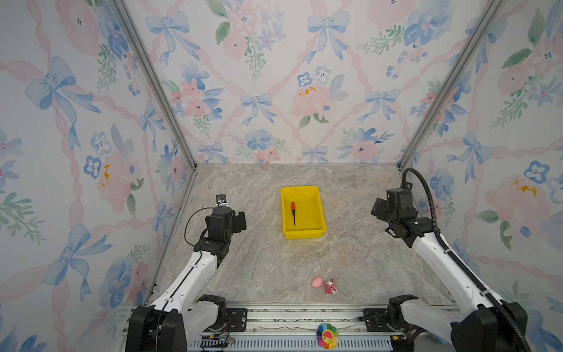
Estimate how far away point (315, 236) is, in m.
0.938
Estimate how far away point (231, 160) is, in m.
1.245
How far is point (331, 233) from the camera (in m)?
0.968
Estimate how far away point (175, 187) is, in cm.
109.3
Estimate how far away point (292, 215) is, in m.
1.015
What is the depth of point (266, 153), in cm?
120.2
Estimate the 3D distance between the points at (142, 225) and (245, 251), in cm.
40.5
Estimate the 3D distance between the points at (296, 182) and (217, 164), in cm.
45.3
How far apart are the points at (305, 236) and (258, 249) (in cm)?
20.4
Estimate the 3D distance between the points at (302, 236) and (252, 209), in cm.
27.4
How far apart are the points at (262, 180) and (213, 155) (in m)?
0.323
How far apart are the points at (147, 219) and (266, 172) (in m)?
0.592
